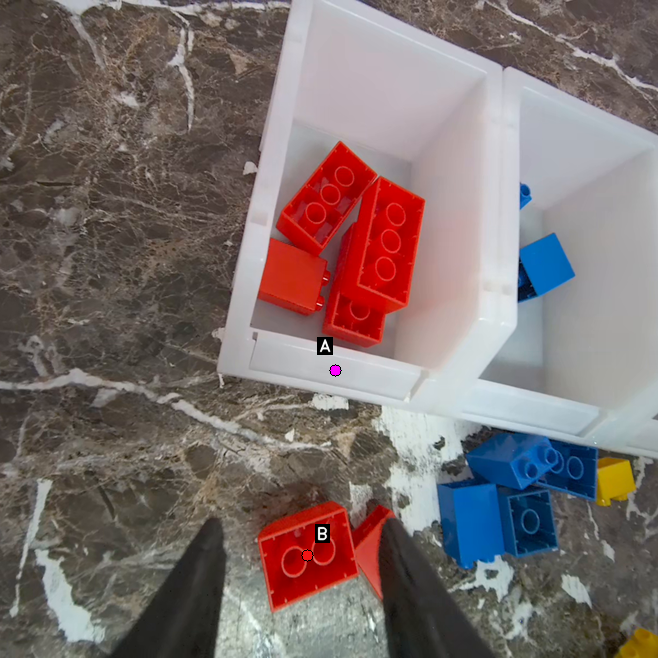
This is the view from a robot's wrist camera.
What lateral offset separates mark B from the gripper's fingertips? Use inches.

0.2 in right

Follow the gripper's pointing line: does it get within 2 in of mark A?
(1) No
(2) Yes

(2) Yes

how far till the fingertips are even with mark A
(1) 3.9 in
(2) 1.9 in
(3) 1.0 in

(1) 3.9 in

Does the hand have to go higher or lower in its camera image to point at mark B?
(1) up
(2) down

(2) down

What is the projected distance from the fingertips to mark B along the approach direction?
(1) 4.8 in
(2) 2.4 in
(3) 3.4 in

(2) 2.4 in

